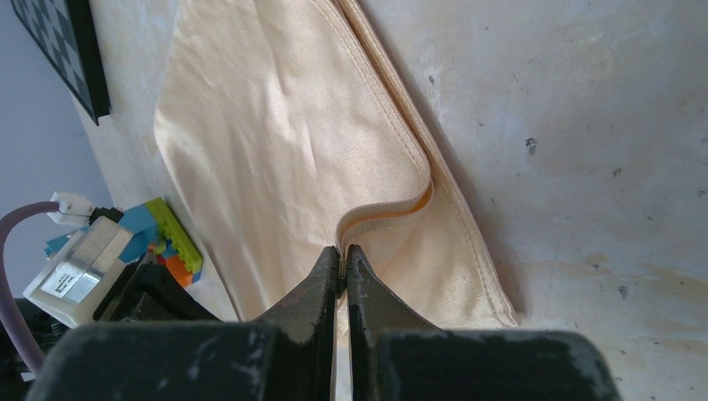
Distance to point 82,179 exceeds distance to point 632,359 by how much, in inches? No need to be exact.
22
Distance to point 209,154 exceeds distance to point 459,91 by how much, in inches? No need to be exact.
6
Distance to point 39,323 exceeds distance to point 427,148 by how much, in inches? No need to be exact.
4
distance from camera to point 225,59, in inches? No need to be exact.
9
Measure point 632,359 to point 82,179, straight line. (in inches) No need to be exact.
33
